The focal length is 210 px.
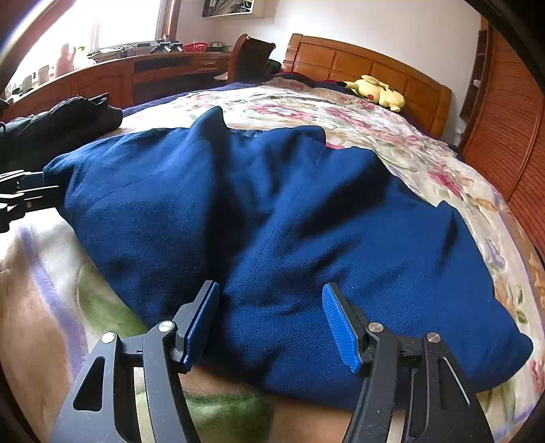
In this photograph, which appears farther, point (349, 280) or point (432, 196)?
point (432, 196)

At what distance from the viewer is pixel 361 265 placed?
0.153 metres

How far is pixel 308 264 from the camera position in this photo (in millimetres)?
147

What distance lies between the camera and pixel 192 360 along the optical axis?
0.066 meters

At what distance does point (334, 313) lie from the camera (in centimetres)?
9.4

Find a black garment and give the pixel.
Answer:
(58, 126)

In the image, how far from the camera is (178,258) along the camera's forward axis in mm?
129

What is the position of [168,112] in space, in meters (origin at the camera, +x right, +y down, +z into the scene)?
(-0.309, -0.360, 0.502)

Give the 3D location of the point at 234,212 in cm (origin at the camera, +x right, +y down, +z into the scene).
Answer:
(-3.0, -1.6, 17.2)

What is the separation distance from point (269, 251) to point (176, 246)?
0.213 feet

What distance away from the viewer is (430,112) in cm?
109.8

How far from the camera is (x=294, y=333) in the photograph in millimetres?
114

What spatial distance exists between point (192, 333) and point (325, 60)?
6.198 ft

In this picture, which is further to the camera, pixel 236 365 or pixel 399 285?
pixel 399 285

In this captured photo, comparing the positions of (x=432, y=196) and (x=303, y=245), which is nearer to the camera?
(x=303, y=245)

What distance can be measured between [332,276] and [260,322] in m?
0.062

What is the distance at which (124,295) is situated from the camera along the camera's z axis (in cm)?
11.4

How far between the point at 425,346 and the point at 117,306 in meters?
0.198
